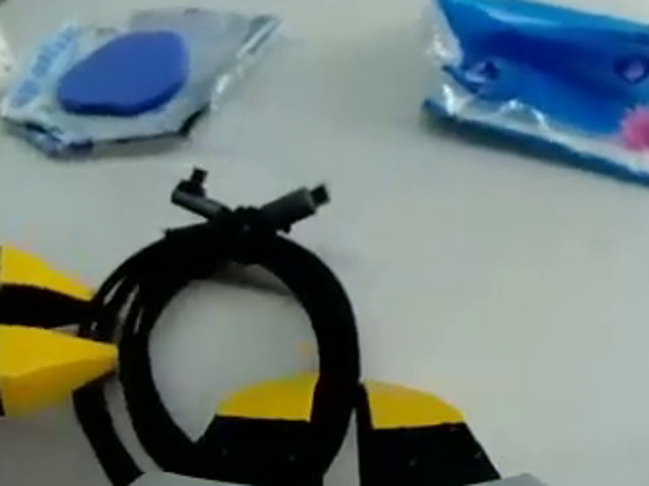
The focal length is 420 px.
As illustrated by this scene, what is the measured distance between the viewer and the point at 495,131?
17.2 centimetres

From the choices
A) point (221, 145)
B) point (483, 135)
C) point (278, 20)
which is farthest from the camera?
point (278, 20)

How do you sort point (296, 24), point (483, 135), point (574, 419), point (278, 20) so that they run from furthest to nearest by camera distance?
1. point (296, 24)
2. point (278, 20)
3. point (483, 135)
4. point (574, 419)

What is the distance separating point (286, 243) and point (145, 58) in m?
0.178

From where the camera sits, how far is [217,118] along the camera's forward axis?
0.210 metres

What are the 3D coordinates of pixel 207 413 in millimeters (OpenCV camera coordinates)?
(-40, 60, 134)

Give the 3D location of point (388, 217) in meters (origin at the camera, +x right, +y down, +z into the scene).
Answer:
(0.025, -0.010, 0.163)

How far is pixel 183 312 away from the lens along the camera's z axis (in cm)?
15.5

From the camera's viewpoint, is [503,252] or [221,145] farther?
[221,145]

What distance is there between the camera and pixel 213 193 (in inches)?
7.22

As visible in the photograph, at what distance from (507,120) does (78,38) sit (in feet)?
1.045

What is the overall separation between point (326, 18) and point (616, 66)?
7.06 inches

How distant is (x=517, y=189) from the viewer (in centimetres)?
15.9

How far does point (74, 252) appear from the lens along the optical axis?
17.9 centimetres

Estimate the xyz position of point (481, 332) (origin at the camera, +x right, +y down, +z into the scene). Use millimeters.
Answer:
(53, 31, 134)

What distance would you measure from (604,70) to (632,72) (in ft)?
0.050

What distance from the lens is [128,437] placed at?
0.131m

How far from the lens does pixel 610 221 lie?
0.472 ft

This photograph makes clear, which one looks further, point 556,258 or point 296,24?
point 296,24

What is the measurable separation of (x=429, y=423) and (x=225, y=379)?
0.258 ft

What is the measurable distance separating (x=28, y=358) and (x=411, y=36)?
24.5 centimetres

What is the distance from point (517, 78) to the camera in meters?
0.170

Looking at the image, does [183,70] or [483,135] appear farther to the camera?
[183,70]
